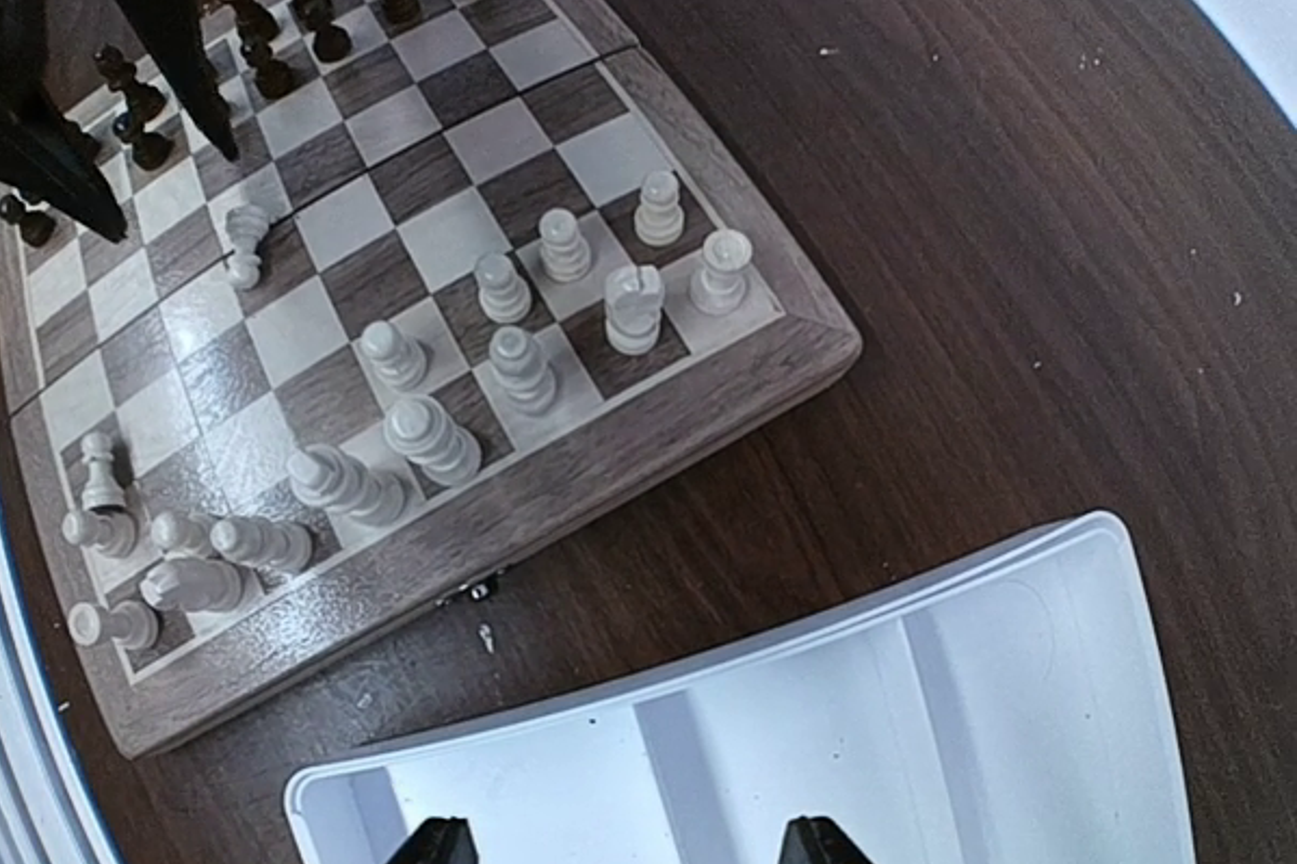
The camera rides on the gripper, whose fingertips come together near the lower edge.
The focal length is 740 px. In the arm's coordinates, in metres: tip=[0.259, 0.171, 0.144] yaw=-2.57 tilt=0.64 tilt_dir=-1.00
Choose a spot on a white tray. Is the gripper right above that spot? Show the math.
White tray: at (778, 689)
Where the gripper would land: (627, 736)
Error right in the picture ≈ 0.048 m
Error up in the picture ≈ 0.014 m
Picture right, in the arm's axes = (cos(yaw), sin(yaw)) = (cos(-2.57), sin(-2.57)) = (-0.841, -0.541)
Picture up, in the arm's axes = (-sin(yaw), cos(yaw)) = (0.541, -0.841)
Move = error right × picture right + error up × picture up = 0.048 × (-0.841, -0.541) + 0.014 × (0.541, -0.841) = (-0.033, -0.038) m
New position = tip + move = (0.259, 0.171) + (-0.033, -0.038) = (0.226, 0.133) m
Distance to move = √((-0.033)² + (-0.038)²) = 0.050 m
Lined up (within 0.02 m)? 0.050 ≥ 0.02, so no
